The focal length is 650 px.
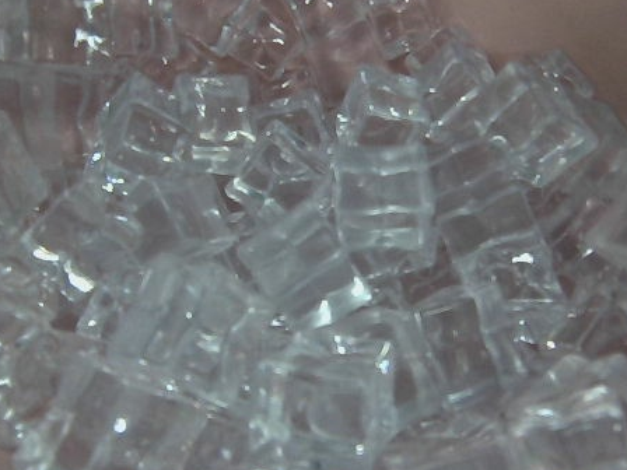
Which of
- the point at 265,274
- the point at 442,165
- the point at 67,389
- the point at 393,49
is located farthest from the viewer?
the point at 393,49

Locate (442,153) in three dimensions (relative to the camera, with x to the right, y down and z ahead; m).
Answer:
(0.035, -0.022, 0.175)

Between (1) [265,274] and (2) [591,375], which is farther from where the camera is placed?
(1) [265,274]

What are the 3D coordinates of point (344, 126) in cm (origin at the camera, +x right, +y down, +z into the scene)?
(0.9, -3.0, 18.0)

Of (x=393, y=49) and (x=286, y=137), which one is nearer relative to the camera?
(x=286, y=137)

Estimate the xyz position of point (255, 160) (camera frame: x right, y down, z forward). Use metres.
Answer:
(-0.015, -0.020, 0.175)

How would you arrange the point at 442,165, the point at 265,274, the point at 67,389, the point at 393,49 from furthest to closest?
the point at 393,49 > the point at 442,165 > the point at 265,274 > the point at 67,389

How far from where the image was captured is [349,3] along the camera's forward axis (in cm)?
20.6

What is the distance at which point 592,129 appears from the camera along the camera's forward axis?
0.580 feet

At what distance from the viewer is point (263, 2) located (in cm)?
20.7

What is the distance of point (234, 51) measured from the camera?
0.20 m

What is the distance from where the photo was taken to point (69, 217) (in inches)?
5.81

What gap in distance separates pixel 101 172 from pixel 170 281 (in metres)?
0.04

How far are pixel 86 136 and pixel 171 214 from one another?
3.4 cm

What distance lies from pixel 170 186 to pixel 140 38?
49 mm

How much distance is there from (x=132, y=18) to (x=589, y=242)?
13.3 centimetres

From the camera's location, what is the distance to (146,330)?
13.5cm

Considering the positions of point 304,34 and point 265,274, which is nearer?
point 265,274

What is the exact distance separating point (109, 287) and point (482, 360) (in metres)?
0.09

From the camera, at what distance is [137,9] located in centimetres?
17.9

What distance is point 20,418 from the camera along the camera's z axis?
0.12 m

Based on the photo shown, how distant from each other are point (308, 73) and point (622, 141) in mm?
95

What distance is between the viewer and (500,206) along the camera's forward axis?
16.8 cm
